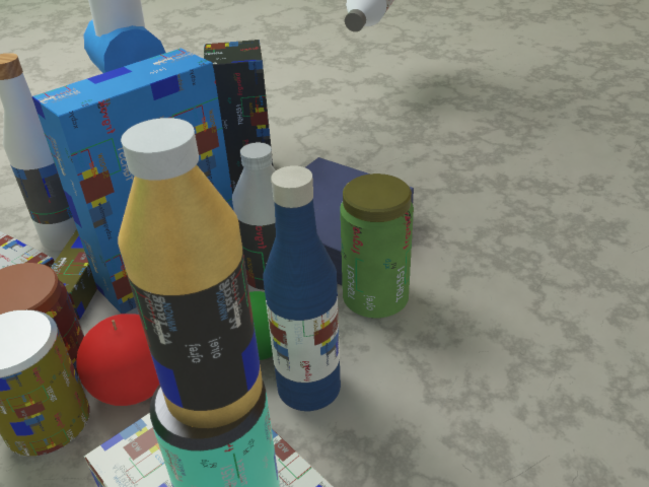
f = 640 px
The spot at pixel (54, 384) appears at a camera distance of 52.6 cm.
Along the camera's viewing axis, the jar at (376, 245) is 60.8 cm out.
From the lens, the spot at pixel (399, 182) is about 62.4 cm away.
The camera sees the bottle at (188, 278) at a depth of 28.4 cm.
Going straight from the spot at pixel (319, 394) to the spot at pixel (399, 182) covers 21.4 cm.
Relative to the camera, the box at (239, 97) sits at a depth of 79.2 cm.
The z-distance from the camera to the spot at pixel (514, 465) is 53.3 cm.
The spot at pixel (303, 63) is more remote from the camera than the spot at pixel (141, 80) by 62.0 cm.
